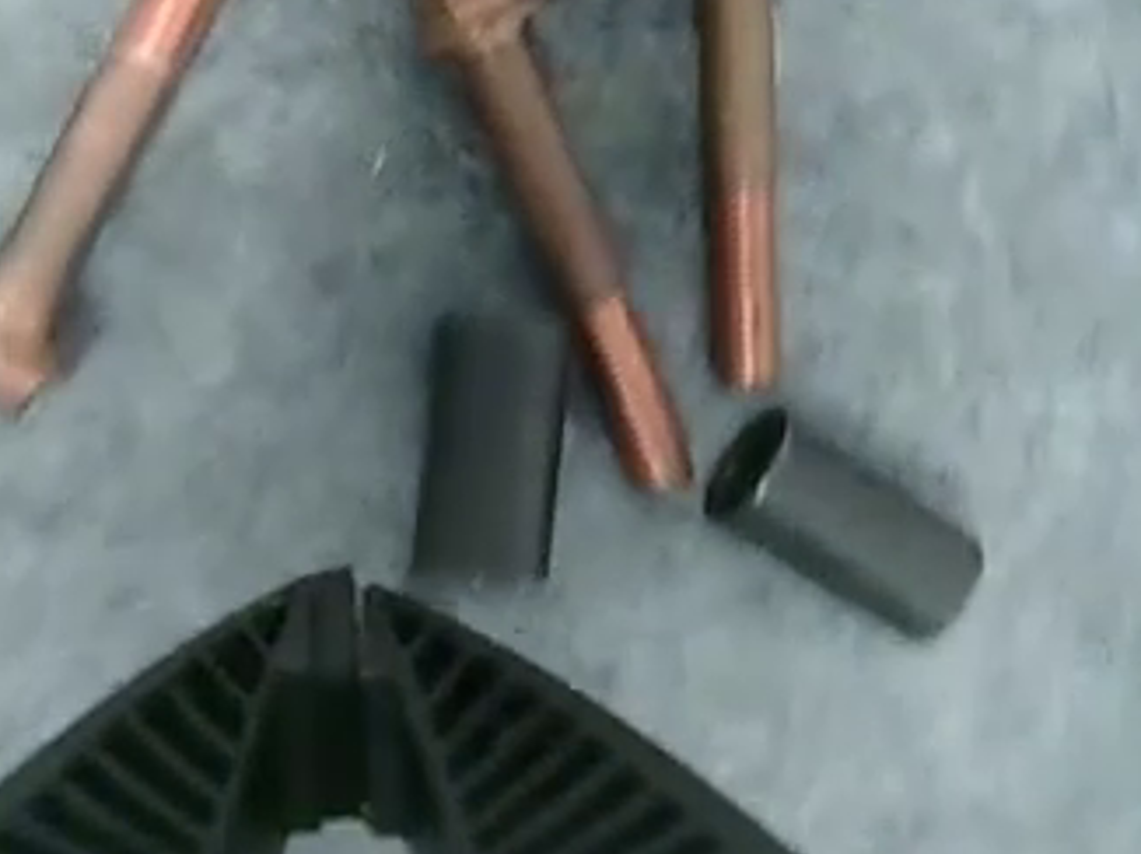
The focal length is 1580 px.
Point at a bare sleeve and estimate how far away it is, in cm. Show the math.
Pixel: (491, 439)
Edge pixels: (479, 587), (504, 311)
Apparent span = sqrt((504 - 479)^2 + (587 - 311)^2) = 277 px
True span ≈ 3.2 cm
Depth = focal length * true span / apparent span = 1580 * 3.2 / 277 = 18.3 cm
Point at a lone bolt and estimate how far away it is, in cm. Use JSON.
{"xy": [92, 145], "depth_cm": 17.0}
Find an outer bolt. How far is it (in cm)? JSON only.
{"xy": [740, 92], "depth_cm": 18.1}
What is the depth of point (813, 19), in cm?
18.6
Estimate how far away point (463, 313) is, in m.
0.18
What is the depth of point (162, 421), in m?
0.18
